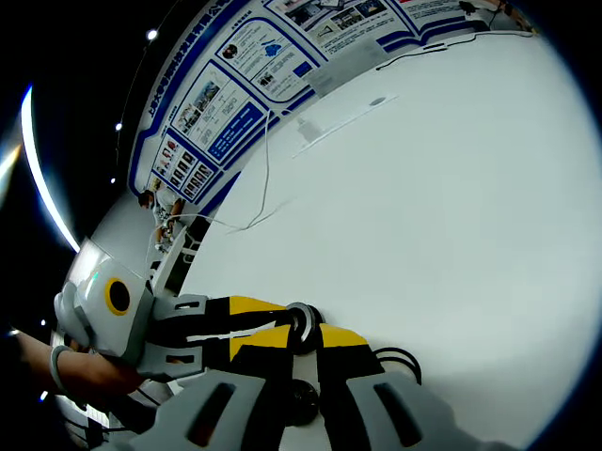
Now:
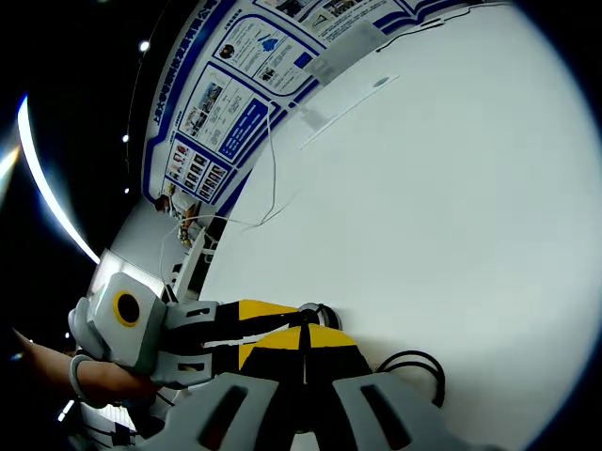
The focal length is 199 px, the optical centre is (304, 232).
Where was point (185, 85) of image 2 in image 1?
[184, 81]
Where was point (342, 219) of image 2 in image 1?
[330, 228]
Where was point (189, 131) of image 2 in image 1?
[181, 127]
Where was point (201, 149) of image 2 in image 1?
[191, 147]
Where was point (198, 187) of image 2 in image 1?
[184, 185]
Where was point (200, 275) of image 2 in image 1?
[179, 274]
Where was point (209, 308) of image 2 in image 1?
[198, 302]
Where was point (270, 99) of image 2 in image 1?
[265, 104]
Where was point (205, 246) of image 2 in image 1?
[185, 245]
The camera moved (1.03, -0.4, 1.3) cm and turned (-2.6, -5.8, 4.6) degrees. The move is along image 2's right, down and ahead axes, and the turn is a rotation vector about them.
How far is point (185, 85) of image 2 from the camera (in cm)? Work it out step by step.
Match in image 1: (184, 81)
Lens distortion: too large to triangulate
Depth by eye ~ 160.3 cm
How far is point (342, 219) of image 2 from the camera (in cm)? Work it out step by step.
Match in image 1: (330, 228)
Lens distortion: small
With the camera's turn undone = (330, 228) rotated by (2.6, 5.8, -4.6) degrees = (350, 216)
Parallax in x = 350 - 342 = 8 px, too small to triangulate
Depth by eye ~ 19.9 cm
